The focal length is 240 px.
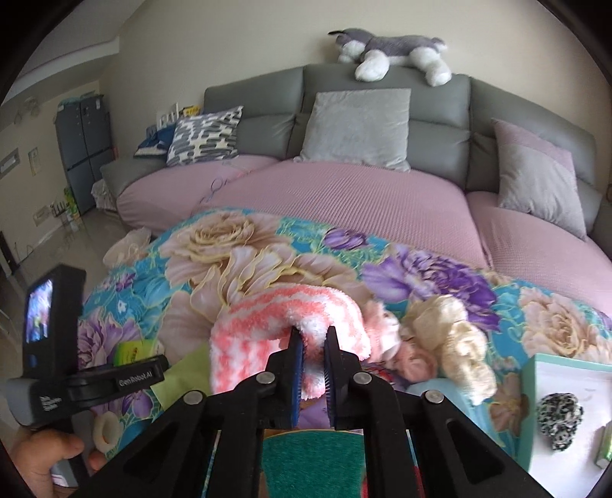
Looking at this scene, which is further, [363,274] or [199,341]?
[363,274]

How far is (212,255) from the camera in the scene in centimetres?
35.0

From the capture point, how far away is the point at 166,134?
100.1cm

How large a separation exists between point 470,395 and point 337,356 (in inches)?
5.09

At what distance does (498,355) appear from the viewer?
0.633 ft

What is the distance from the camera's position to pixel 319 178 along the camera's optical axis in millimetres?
620

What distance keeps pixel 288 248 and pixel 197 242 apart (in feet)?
0.551

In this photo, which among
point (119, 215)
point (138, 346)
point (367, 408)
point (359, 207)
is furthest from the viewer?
point (119, 215)

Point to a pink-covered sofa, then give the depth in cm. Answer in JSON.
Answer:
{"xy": [344, 192], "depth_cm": 53.5}

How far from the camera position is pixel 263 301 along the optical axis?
12.9 centimetres

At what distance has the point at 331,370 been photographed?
84 mm

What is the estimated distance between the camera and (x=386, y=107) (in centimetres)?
67.8

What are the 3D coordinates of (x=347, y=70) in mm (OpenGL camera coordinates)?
(166, 895, -763)

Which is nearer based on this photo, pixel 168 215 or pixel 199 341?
pixel 199 341

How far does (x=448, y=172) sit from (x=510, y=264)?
0.531 meters

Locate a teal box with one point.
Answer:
[533,400]

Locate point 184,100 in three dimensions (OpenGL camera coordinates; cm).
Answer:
(-104.4, 141.2, -135.9)

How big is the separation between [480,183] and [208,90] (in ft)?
5.586

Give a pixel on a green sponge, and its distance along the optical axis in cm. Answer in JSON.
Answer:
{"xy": [314, 460], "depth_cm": 11.2}

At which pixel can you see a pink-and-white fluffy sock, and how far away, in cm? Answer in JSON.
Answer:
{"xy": [283, 318], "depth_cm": 11.7}

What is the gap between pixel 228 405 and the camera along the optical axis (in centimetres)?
6.8
